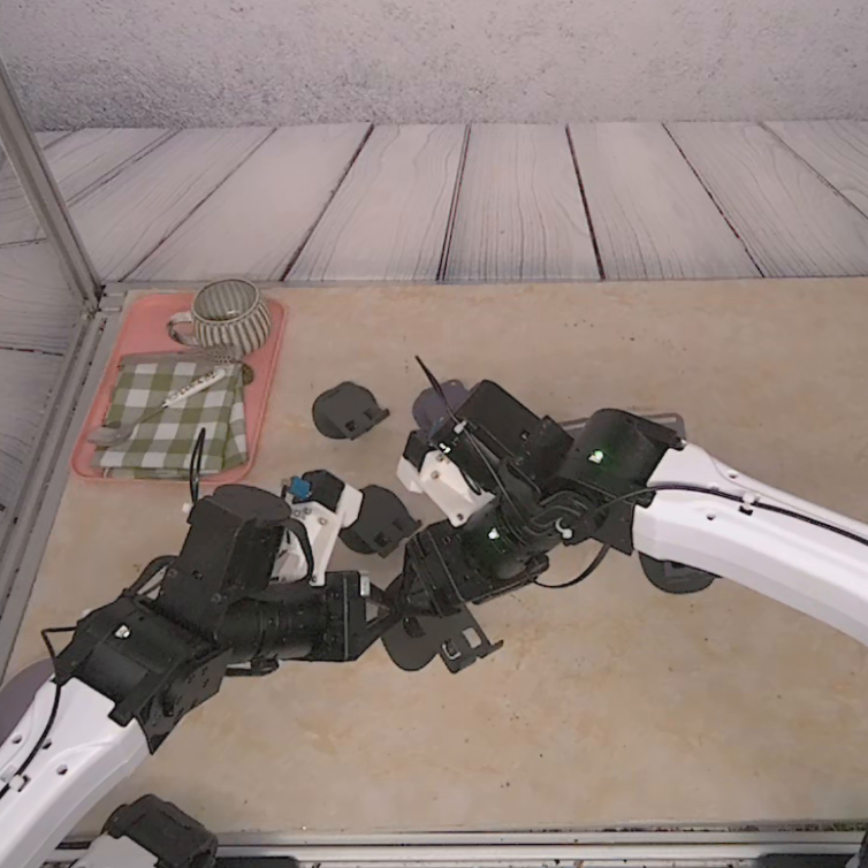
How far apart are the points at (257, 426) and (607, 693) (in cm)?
50.7
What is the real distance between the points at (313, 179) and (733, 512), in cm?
78.6
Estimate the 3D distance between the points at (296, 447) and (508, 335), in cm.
32.3
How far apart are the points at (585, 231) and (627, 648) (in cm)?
56.3
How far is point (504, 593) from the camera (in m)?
0.677
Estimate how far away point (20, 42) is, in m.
0.989
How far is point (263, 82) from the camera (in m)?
1.039
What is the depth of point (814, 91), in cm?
105.2
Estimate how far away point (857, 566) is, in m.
0.472
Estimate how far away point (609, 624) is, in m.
0.915
